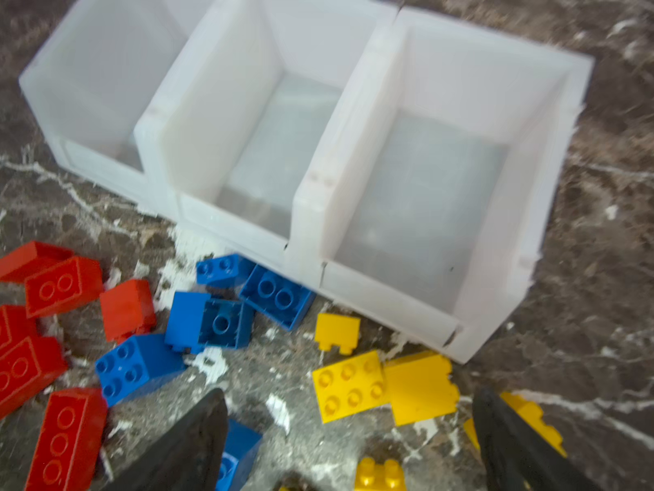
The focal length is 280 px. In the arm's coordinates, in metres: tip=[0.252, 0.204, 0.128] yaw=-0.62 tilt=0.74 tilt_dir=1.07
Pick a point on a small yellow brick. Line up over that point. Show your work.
Small yellow brick: at (377, 473)
Spot straight below the gripper: (361, 363)
Gap right in the picture ≈ 0.009 m
Gap up in the picture ≈ -0.064 m
Picture right, in the arm's axes = (cos(yaw), sin(yaw)) = (cos(-0.62), sin(-0.62)) = (0.814, -0.581)
Picture up, in the arm's axes = (-sin(yaw), cos(yaw)) = (0.581, 0.814)
Move = gap right * picture right + gap up * picture up = 0.009 * (0.814, -0.581) + (-0.064) * (0.581, 0.814) = (-0.030, -0.057) m
Target = tip + move = (0.252, 0.204) + (-0.030, -0.057) = (0.222, 0.147) m
Distance to move = sqrt((-0.030)^2 + (-0.057)^2) = 0.064 m
Lined up already (within 0.02 m)? 0.064 >= 0.02, so no
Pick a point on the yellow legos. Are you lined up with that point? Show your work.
Yellow legos: at (349, 385)
Spot straight below the gripper: (361, 363)
Gap right in the picture ≈ -0.009 m
Gap up in the picture ≈ -0.014 m
Picture right, in the arm's axes = (cos(yaw), sin(yaw)) = (cos(-0.62), sin(-0.62)) = (0.814, -0.581)
Picture up, in the arm's axes = (-sin(yaw), cos(yaw)) = (0.581, 0.814)
Move = gap right * picture right + gap up * picture up = -0.009 * (0.814, -0.581) + (-0.014) * (0.581, 0.814) = (-0.015, -0.006) m
Target = tip + move = (0.252, 0.204) + (-0.015, -0.006) = (0.237, 0.198) m
Distance to move = sqrt((-0.015)^2 + (-0.006)^2) = 0.016 m
Lined up (within 0.02 m)? 0.016 < 0.02, so yes
